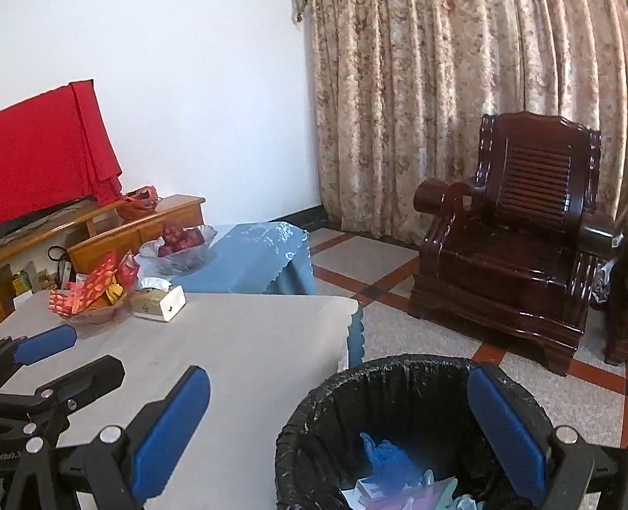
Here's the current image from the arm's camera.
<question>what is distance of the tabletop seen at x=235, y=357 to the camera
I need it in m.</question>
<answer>0.53</answer>
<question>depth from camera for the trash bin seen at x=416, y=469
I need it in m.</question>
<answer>0.41</answer>
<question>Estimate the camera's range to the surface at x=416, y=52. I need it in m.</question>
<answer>1.70</answer>
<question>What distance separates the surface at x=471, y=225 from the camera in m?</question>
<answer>1.45</answer>
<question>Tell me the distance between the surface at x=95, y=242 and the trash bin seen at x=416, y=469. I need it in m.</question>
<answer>1.62</answer>
